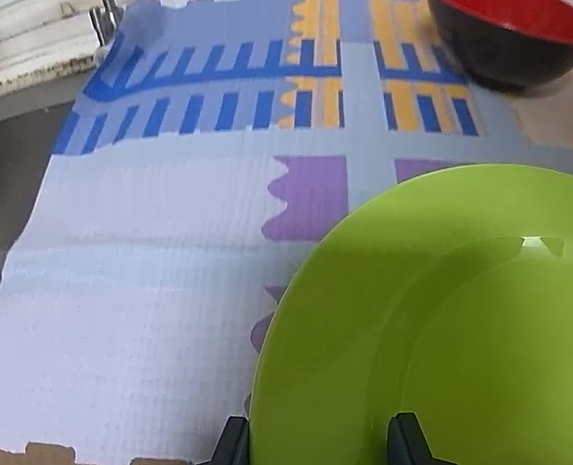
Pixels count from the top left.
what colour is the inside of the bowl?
Bright red

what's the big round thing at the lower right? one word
Plate

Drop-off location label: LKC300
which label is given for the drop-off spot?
The drop-off label is LKC300.

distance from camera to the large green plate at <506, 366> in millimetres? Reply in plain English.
The camera is 132 mm from the large green plate at <506, 366>.

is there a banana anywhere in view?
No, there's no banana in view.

